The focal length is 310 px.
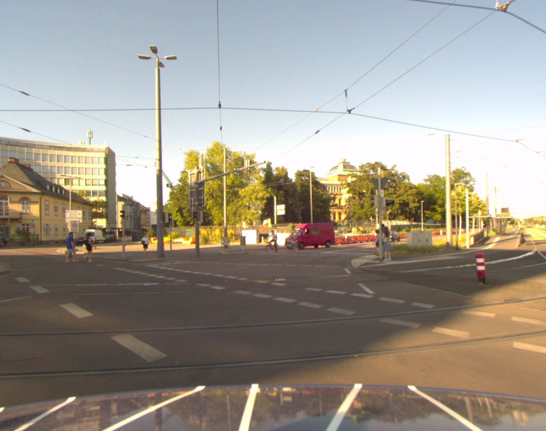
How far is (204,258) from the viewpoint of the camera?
19.8 m

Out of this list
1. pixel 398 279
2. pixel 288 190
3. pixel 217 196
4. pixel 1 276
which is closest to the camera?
pixel 398 279

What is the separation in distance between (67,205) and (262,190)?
39.5 meters

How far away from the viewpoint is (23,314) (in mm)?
6161

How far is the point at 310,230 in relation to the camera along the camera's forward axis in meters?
32.2

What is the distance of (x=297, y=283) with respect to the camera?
10136 millimetres

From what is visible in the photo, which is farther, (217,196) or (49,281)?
(217,196)

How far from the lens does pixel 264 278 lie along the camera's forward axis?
34.5 feet

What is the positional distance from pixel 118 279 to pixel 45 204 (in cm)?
5256

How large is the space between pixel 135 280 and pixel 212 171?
59321mm

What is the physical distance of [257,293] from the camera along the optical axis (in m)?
8.45

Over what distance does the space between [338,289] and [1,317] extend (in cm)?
804

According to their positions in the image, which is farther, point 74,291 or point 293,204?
point 293,204

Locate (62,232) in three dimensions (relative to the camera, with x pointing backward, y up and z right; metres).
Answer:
(-56.97, -3.42, -41.14)

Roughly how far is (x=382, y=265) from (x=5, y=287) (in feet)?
47.8

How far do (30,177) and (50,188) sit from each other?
3.69 metres

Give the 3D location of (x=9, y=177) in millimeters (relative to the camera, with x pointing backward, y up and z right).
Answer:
(-46774, 6047, -42397)

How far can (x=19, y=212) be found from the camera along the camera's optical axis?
47.4 meters

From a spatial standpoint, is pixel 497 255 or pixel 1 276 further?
pixel 497 255

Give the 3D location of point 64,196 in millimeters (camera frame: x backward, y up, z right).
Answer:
(-57428, 3707, -40960)

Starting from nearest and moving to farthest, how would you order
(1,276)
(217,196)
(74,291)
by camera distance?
(74,291) < (1,276) < (217,196)

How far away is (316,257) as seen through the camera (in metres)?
19.4

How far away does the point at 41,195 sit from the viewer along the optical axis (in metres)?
49.7
